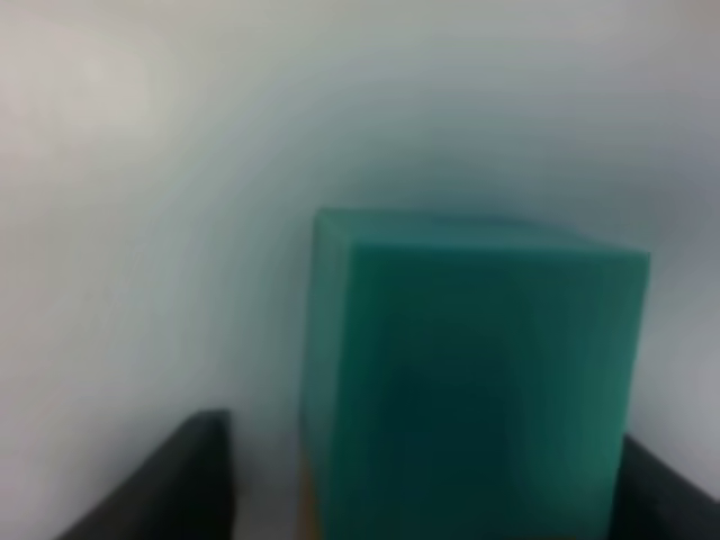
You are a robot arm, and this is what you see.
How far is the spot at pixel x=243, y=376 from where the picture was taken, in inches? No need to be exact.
I'd say 4 in.
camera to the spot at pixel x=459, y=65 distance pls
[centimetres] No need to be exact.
Approximately 11 cm.
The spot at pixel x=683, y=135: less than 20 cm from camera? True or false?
True.
